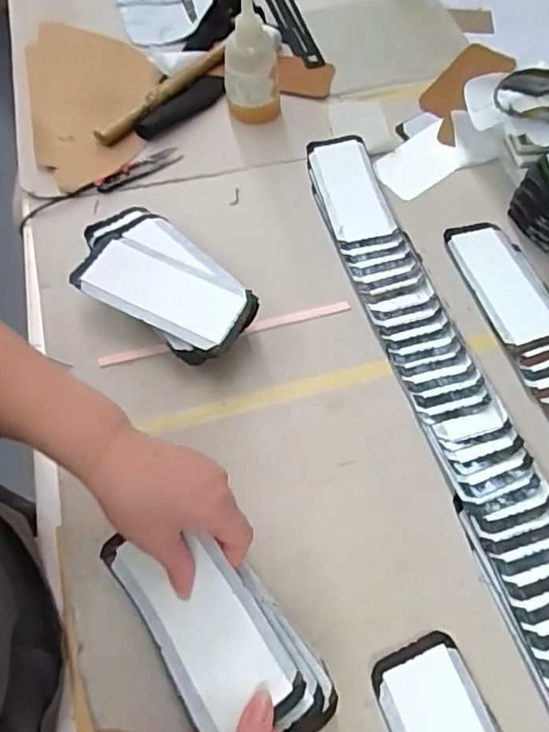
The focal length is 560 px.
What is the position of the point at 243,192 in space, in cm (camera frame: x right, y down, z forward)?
(-3.4, -19.9, 64.1)

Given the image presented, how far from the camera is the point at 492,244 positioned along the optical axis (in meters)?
0.607

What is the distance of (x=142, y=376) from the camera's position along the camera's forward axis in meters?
0.547

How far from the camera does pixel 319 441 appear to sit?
504 mm

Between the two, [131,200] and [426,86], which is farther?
[426,86]

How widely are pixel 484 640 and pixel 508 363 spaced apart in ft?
0.811

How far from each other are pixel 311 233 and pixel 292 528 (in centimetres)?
31.6

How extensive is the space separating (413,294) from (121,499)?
1.126 feet

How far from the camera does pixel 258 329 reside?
0.570 meters

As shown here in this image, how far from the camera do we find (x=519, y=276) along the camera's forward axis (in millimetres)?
581

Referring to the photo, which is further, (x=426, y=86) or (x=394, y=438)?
(x=426, y=86)

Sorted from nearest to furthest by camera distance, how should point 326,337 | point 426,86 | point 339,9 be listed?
point 326,337 < point 426,86 < point 339,9

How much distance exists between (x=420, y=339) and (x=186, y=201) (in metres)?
0.305

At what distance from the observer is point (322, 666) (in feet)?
1.367

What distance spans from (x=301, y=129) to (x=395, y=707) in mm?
609

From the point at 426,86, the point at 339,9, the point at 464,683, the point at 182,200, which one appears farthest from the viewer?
the point at 339,9

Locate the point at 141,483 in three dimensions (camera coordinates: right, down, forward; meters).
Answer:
(-0.083, 0.073, 0.371)

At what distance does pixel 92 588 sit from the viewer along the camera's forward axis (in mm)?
461

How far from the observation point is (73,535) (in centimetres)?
48.1

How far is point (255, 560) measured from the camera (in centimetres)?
46.6

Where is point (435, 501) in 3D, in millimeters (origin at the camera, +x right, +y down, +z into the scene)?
(139, 116, 483)

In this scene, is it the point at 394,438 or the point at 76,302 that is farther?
the point at 76,302

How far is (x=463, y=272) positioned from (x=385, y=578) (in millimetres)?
327
